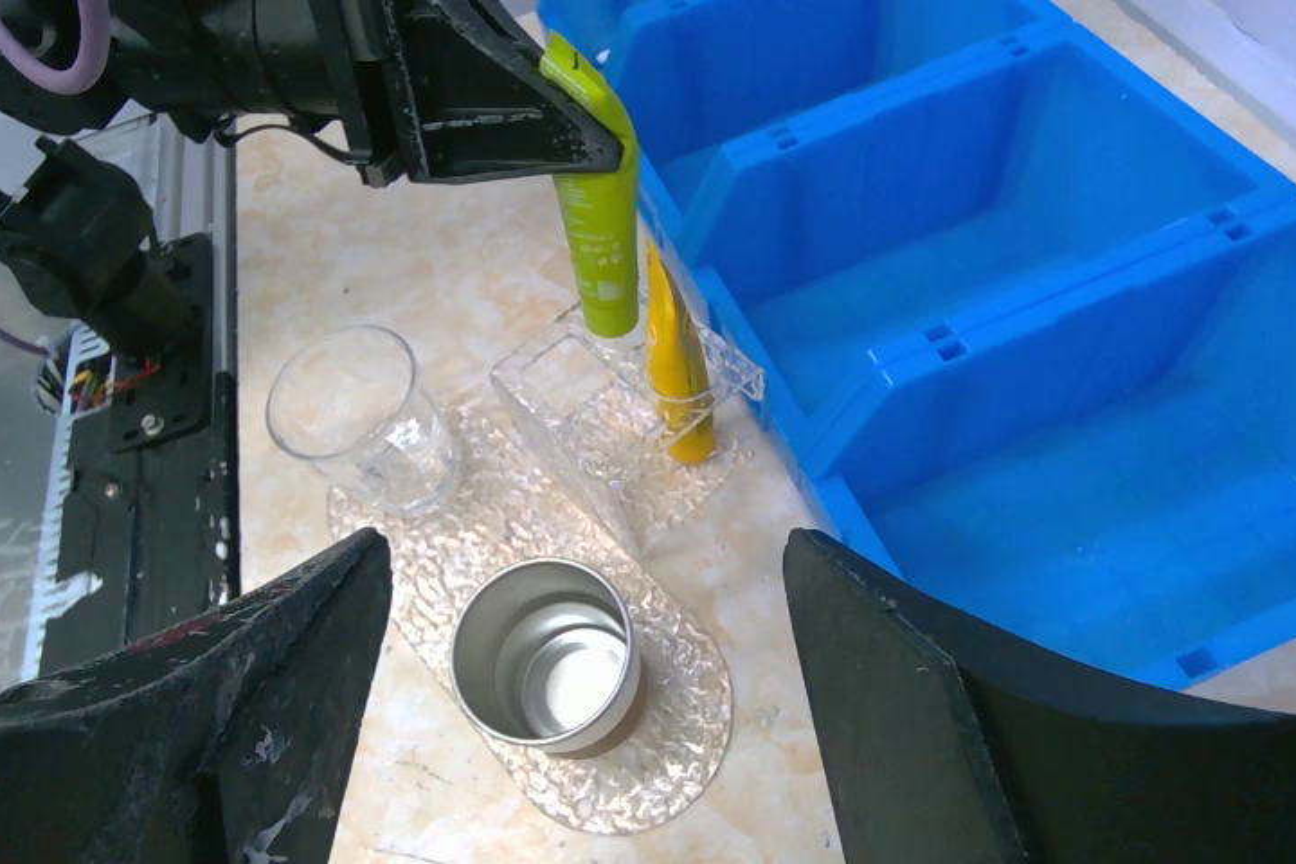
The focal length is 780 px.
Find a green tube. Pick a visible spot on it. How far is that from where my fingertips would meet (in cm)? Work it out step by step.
Where the fingertips would meet: at (591, 544), depth ≈ 14.9 cm
Green tube: at (598, 197), depth ≈ 32.6 cm
Ahead = object depth − fingertip depth = 32.6 − 14.9 = 17.7 cm
Right of the fingertips ≈ -0.2 cm
Down from the fingertips ≈ -12.1 cm
Distance = √(ahead² + right² + down²) = √(17.7² + (-0.2)² + (-12.1)²) = 21.4 cm
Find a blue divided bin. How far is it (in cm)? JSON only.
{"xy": [1097, 472], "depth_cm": 39.7}
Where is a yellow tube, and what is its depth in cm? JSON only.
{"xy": [677, 360], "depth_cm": 35.9}
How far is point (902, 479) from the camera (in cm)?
39.5
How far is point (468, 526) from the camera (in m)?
0.452
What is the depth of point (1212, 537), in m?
0.371
